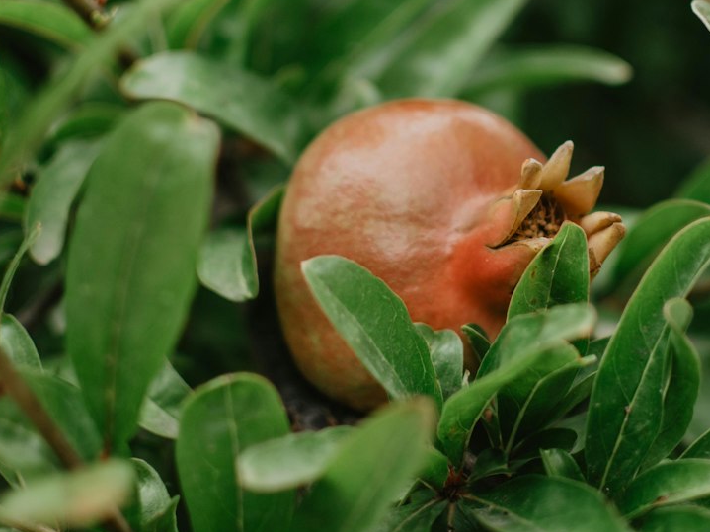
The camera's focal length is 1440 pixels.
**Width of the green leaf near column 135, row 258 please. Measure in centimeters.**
It's about 2.5 cm across.

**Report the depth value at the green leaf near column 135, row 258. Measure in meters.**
Roughly 0.289 m.

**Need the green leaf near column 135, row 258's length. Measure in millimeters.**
I'd put the green leaf near column 135, row 258 at 70 mm.

